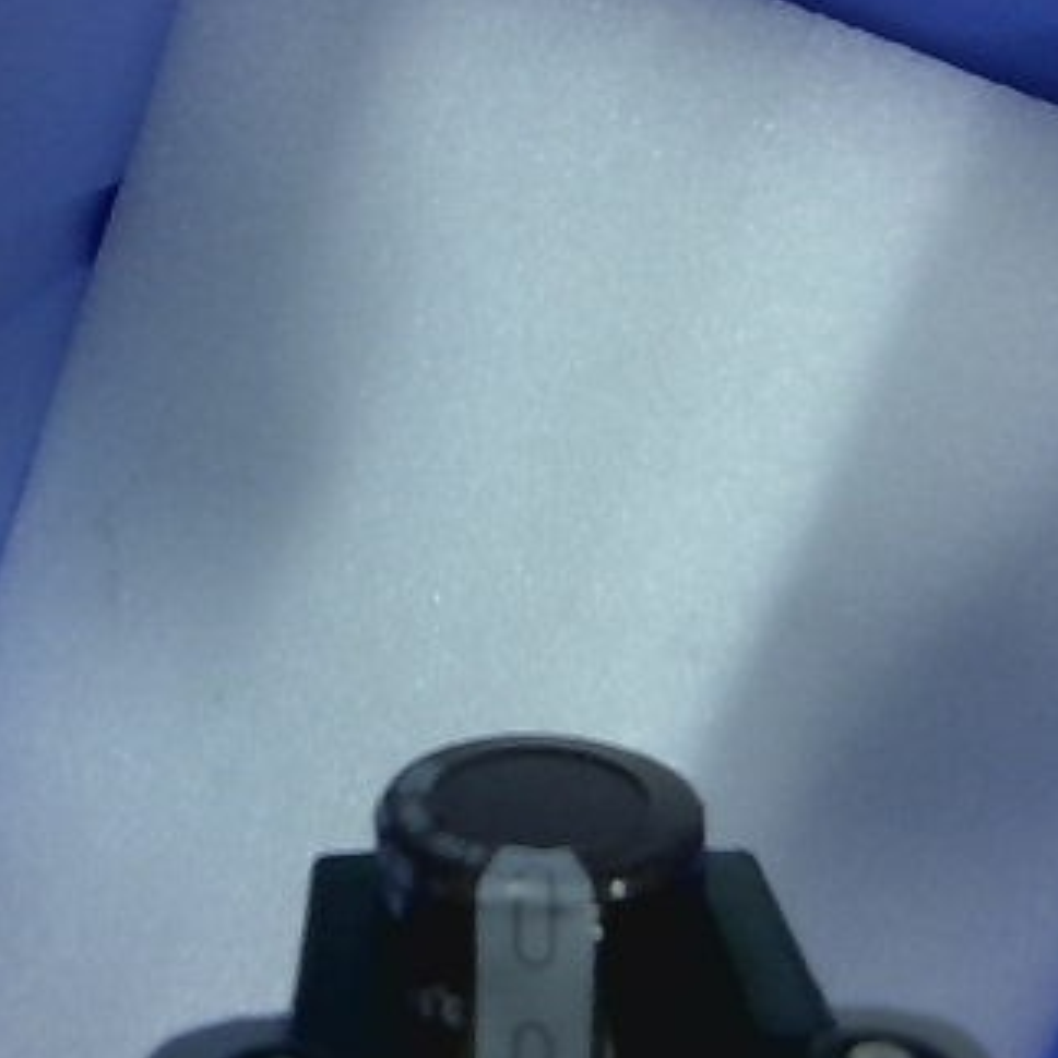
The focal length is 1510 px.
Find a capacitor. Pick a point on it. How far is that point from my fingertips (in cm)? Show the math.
Where the fingertips would meet: at (535, 945), depth ≈ 16.0 cm
Capacitor: at (538, 859), depth ≈ 13.4 cm
Ahead = object depth - fingertip depth = 13.4 - 16.0 = -2.6 cm
Right of the fingertips ≈ -0.1 cm
Down from the fingertips ≈ -1.7 cm
Straight-line distance = sqrt(ahead^2 + right^2 + down^2) = sqrt((-2.6)^2 + (-0.1)^2 + (-1.7)^2) = 3.1 cm
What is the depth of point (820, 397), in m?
0.238
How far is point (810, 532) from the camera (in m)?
0.243
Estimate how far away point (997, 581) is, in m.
0.245
